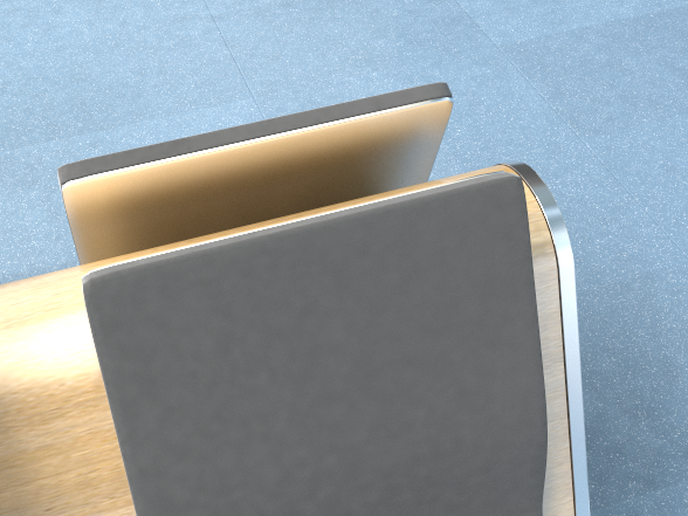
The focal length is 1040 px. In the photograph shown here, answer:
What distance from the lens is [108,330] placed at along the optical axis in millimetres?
1059

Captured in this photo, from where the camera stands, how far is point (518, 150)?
104 inches

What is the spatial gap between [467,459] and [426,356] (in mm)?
153

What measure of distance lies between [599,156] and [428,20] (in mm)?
795

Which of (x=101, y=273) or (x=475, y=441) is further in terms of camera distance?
(x=475, y=441)

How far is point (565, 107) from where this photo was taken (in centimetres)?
279

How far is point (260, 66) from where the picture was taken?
2.98 metres

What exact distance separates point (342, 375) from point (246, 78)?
1.90 m

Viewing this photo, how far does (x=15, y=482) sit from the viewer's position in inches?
45.6

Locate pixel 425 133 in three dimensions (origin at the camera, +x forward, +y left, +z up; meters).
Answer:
(1.34, -0.10, 0.16)

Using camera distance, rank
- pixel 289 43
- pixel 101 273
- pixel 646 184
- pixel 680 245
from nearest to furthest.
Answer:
pixel 101 273 < pixel 680 245 < pixel 646 184 < pixel 289 43

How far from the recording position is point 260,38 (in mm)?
3092

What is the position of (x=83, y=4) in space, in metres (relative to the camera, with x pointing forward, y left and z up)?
(3.28, 0.84, 0.82)

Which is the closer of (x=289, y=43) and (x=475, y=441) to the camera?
(x=475, y=441)

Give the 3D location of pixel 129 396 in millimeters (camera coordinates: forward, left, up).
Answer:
(1089, 225, -144)

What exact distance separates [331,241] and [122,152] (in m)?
0.28

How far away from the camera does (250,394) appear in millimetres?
1131

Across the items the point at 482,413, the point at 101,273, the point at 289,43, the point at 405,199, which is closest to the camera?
the point at 101,273

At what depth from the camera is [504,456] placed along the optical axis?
1267 millimetres

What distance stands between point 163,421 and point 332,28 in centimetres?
220

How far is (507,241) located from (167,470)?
45cm

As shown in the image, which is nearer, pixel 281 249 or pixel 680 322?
pixel 281 249

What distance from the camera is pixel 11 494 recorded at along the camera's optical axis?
1.16 m
